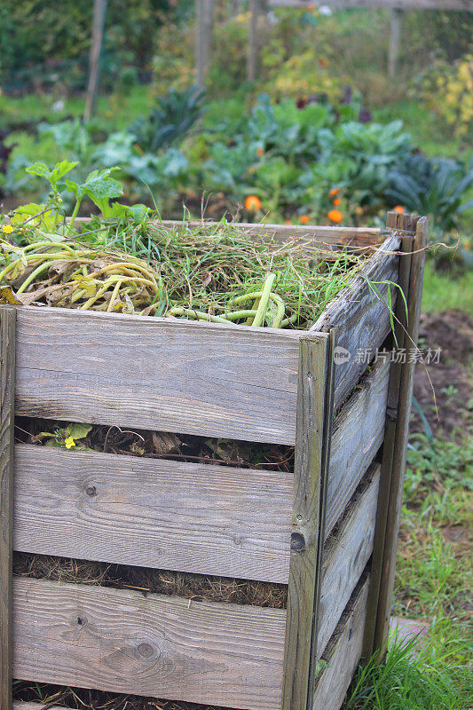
How long is the wooden plank at pixel x=402, y=437 at its longest point? [metres]
=> 0.82 meters
How long is the wooden stake at pixel x=395, y=432 at its longest point? [metres]
=> 0.84 meters
Camera-wise, the green plant stem at pixel x=264, y=300 or the wooden stake at pixel x=395, y=432, which is closer?
=> The green plant stem
